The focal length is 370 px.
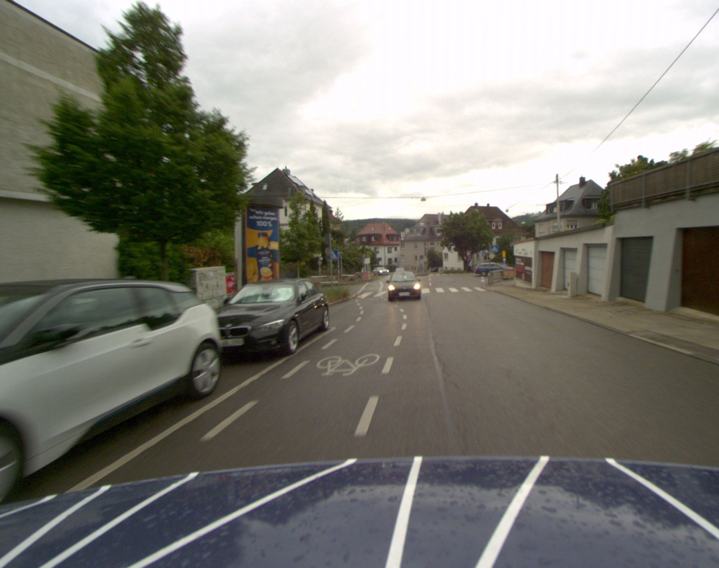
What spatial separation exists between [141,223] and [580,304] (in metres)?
14.2

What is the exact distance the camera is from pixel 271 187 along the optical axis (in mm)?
45644

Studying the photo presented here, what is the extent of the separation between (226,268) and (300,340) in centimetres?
1101

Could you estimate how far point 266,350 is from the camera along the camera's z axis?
6.80m

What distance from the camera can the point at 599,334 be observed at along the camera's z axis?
8.16 m

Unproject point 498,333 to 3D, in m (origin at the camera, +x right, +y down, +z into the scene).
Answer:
(3.54, 1.23, 8.89)

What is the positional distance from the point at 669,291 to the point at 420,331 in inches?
285

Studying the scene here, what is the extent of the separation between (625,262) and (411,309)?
323 inches

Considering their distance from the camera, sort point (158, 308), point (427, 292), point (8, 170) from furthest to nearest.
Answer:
point (427, 292) → point (8, 170) → point (158, 308)

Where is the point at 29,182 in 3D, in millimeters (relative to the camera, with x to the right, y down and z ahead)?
(-5998, -1911, 8049)

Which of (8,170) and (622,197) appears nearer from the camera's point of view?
(8,170)

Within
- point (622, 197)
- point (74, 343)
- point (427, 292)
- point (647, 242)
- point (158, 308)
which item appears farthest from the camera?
point (427, 292)

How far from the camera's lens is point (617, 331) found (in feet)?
27.0

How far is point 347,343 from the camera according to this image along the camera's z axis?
28.7ft

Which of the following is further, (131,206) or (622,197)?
(622,197)

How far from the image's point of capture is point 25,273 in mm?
9853

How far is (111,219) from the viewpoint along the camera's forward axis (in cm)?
779

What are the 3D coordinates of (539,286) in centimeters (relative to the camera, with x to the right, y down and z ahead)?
(1176, 18, 2251)

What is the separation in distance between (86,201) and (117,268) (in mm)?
5151

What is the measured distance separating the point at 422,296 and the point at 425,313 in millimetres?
8246

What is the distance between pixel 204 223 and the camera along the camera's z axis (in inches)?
314

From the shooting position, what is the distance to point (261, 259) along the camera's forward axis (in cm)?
1247
